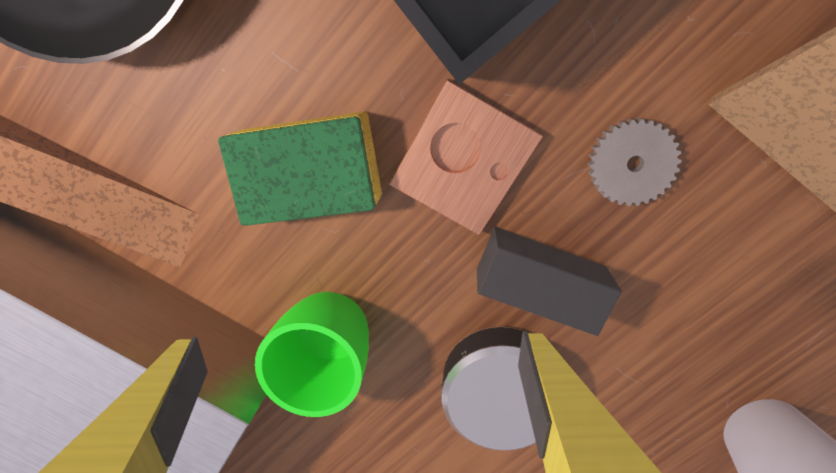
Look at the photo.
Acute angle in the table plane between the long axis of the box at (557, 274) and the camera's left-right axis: 19°
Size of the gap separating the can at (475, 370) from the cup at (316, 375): 5.5 centimeters
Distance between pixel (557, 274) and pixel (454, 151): 10.1 centimeters
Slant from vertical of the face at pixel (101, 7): 61°
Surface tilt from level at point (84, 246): 90°
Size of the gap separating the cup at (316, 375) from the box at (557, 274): 8.3 centimeters
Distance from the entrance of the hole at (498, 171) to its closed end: 0.5 centimeters
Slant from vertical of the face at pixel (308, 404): 1°
